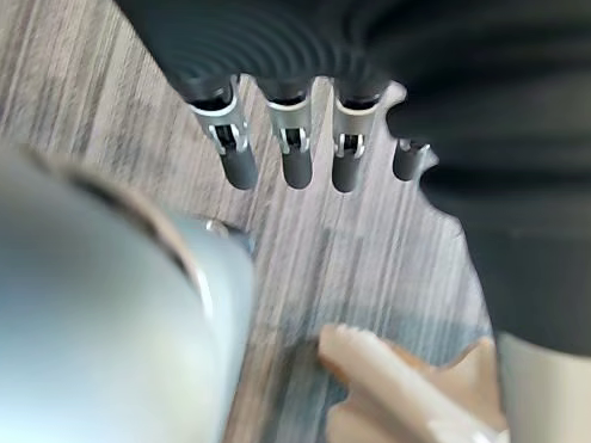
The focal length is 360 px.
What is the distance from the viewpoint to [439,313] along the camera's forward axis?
2.366 ft

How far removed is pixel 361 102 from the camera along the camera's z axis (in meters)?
0.130

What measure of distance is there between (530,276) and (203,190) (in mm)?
545

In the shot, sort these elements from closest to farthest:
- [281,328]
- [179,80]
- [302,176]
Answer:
1. [179,80]
2. [302,176]
3. [281,328]

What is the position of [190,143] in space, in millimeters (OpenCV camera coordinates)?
(-157, -117, 561)

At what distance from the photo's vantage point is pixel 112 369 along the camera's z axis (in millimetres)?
116

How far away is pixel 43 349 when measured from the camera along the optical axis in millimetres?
105

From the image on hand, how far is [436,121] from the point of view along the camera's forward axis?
5.9cm

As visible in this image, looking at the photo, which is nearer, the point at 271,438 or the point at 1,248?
the point at 1,248

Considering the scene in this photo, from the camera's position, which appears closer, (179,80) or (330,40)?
(330,40)

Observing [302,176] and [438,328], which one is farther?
[438,328]

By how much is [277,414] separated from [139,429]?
58.7cm

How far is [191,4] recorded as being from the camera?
73 mm

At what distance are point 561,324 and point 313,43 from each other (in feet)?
0.238

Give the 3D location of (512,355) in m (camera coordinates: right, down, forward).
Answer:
(0.045, 0.028, 0.072)

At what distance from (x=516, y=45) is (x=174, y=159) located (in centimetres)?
55.3

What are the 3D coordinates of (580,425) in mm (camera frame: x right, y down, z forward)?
(55, 40, 66)

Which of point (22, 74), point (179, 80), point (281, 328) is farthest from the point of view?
point (281, 328)

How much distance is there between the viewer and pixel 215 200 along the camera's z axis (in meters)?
0.578

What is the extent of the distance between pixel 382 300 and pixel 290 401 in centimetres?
24.5

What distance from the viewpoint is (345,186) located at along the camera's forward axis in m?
0.196

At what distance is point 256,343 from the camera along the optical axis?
24.05 inches
